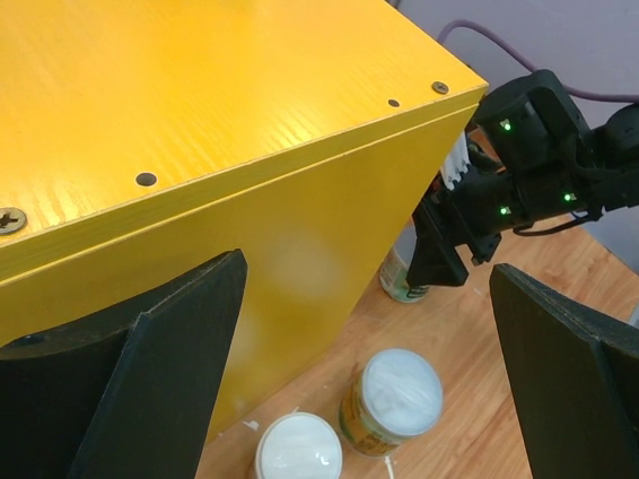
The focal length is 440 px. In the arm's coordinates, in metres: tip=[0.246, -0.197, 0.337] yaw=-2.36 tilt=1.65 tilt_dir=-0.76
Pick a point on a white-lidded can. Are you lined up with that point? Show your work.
White-lidded can: pixel (299, 447)
Going straight down, the gripper lands at: (266, 464)
Gap right in the picture ≈ 0.023 m
Gap up in the picture ≈ 0.014 m
Picture right, in the arm's axes = (cos(yaw), sin(yaw)) = (cos(-2.36), sin(-2.36)) = (-0.710, -0.704)
Picture up, in the arm's axes = (-sin(yaw), cos(yaw)) = (0.704, -0.710)
Move = gap right × picture right + gap up × picture up = 0.023 × (-0.710, -0.704) + 0.014 × (0.704, -0.710) = (-0.006, -0.026) m
Target = tip + move = (0.246, -0.197) + (-0.006, -0.026) = (0.240, -0.223) m
Length of the move = √((-0.006)² + (-0.026)²) = 0.027 m
Lined up (within 0.02 m)? 0.027 ≥ 0.02, so no
